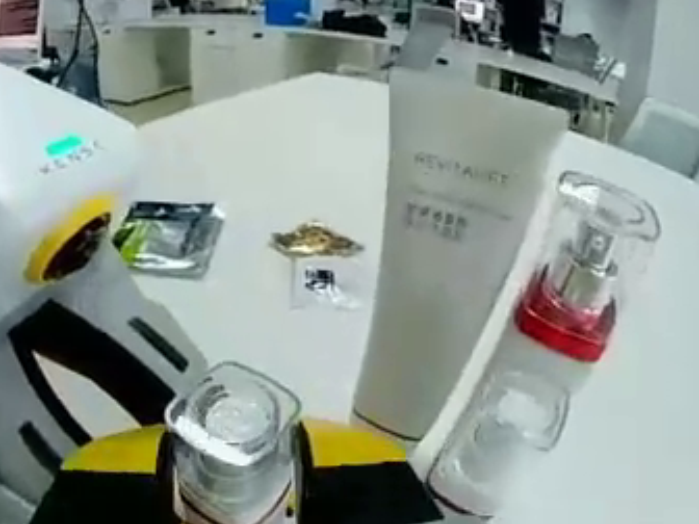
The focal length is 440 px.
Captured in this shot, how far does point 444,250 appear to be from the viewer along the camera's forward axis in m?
0.155

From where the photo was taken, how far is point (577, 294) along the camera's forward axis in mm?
134

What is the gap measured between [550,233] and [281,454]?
0.109 m

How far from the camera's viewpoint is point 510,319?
149 mm

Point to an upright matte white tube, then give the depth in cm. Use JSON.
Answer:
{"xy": [452, 265], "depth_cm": 15.6}

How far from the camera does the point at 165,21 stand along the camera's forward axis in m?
2.748

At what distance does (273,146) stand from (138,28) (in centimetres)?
335.5

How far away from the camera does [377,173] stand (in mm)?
553

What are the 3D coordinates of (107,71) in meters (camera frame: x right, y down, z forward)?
(-1.955, -1.613, 3.017)

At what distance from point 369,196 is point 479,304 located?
347 millimetres

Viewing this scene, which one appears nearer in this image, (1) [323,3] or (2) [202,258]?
(2) [202,258]

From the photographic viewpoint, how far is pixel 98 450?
0.085m

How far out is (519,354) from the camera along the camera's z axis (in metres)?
0.145

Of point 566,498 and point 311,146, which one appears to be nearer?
point 566,498

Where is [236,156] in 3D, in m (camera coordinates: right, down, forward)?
(-0.147, -0.139, 0.556)

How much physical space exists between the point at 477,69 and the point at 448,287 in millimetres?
2344

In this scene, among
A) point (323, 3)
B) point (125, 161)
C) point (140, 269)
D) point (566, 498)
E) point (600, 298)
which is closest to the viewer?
point (125, 161)

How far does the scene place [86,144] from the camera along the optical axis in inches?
3.07
